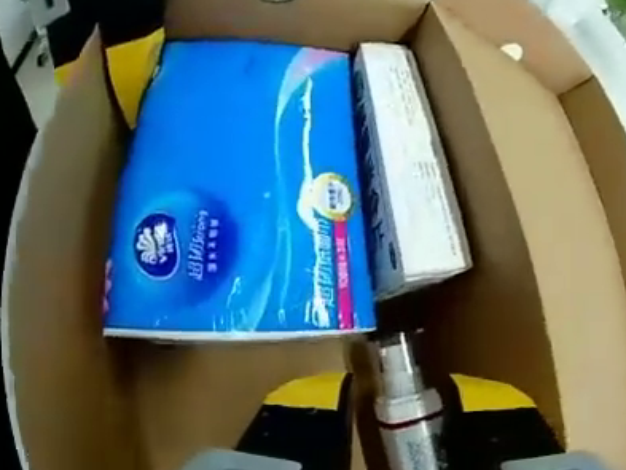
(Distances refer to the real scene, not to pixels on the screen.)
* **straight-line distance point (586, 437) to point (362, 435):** 10.1 cm
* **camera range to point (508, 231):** 9.5 cm
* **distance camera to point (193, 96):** 12.5 cm
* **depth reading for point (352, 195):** 12.4 cm
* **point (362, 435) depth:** 14.0 cm
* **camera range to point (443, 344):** 12.7 cm
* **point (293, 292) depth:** 10.4 cm
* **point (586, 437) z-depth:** 7.4 cm
